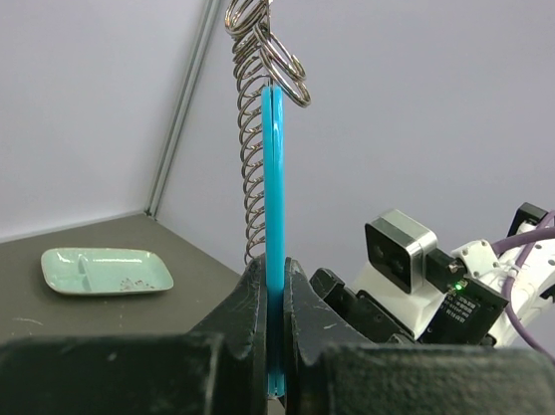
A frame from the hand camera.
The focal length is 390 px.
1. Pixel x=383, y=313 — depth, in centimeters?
approx. 25.6 centimeters
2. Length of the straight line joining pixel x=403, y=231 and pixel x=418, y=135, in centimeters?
approx. 56.9 centimeters
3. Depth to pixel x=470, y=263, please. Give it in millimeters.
approx. 249 millimeters
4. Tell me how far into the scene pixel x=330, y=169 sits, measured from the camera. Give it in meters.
approx. 0.845 meters
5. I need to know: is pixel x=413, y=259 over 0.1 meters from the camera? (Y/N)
Y
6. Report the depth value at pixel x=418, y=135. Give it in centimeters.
approx. 75.6 centimeters
